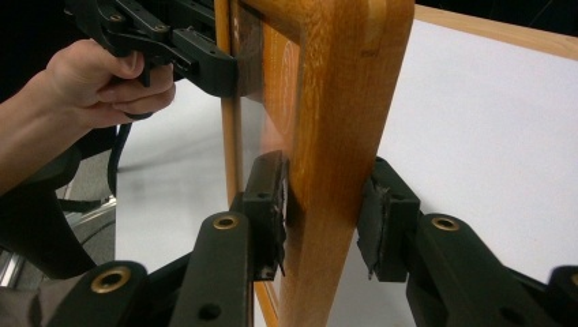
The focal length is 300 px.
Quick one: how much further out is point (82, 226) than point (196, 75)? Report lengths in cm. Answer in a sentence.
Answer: Behind point (196, 75), at a greater camera distance, sits point (82, 226), by 106.2 centimeters.
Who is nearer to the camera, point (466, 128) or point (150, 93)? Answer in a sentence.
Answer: Of point (150, 93) and point (466, 128), the one nearer the lens is point (150, 93).
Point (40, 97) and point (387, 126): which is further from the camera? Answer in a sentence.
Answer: Of point (40, 97) and point (387, 126), the more distant from the viewpoint is point (387, 126).
